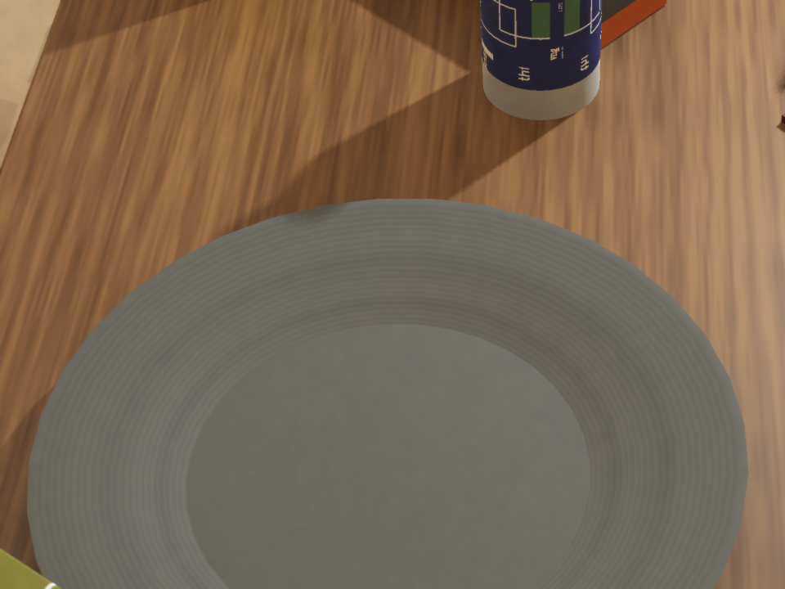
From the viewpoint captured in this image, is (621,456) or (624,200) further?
(624,200)

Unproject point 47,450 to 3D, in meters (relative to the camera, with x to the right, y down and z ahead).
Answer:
(-0.112, 0.050, 0.593)

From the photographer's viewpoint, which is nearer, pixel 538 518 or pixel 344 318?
pixel 538 518

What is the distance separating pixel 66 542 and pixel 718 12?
0.360 metres

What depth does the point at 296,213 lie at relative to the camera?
663mm

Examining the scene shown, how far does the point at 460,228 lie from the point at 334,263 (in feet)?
0.153

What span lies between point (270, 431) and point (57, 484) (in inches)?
2.86

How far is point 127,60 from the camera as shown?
2.495 feet

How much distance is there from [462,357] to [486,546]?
80 millimetres

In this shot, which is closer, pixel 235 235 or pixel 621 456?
pixel 621 456

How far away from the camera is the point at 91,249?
26.90 inches

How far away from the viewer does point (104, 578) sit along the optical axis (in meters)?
0.561

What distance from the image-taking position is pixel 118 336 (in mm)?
628

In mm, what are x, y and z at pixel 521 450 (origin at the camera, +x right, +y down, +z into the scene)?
(42, 51, 600)

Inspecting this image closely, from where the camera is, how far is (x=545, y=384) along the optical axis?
618 mm

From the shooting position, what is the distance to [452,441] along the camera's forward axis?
604 millimetres

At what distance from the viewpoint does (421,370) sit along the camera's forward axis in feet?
2.054
